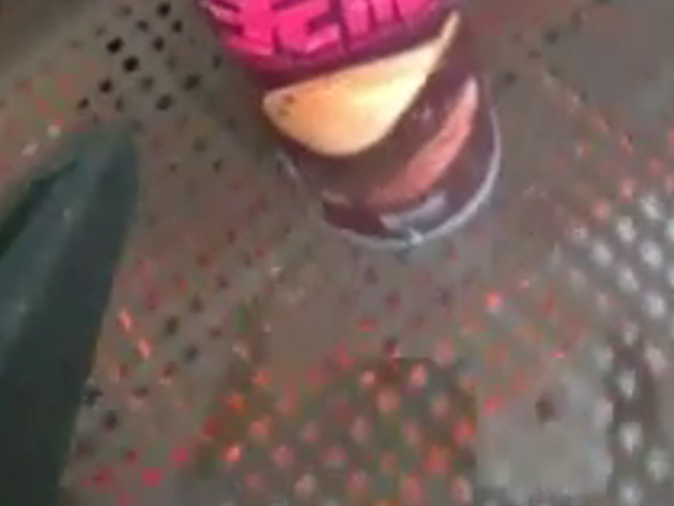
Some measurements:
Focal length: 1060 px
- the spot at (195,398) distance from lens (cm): 33.8
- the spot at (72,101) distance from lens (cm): 38.1
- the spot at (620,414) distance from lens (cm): 31.0
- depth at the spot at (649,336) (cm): 31.2
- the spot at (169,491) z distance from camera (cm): 33.0
